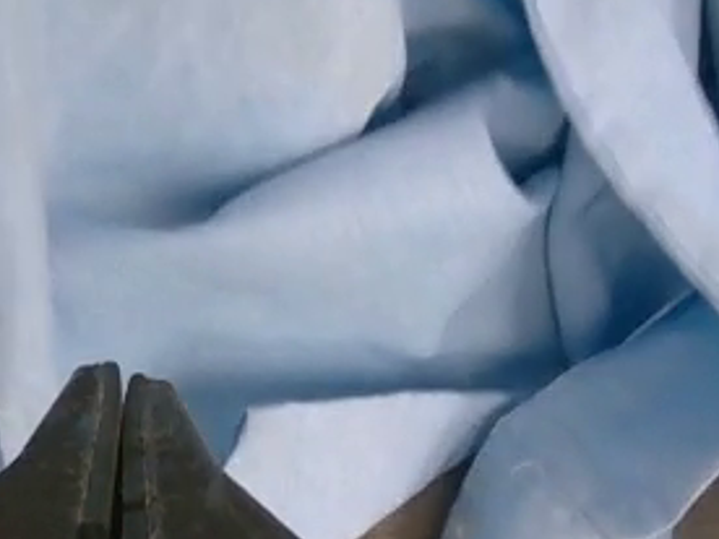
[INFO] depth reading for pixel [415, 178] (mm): 242
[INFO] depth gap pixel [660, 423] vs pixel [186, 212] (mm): 47
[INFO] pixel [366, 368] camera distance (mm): 266
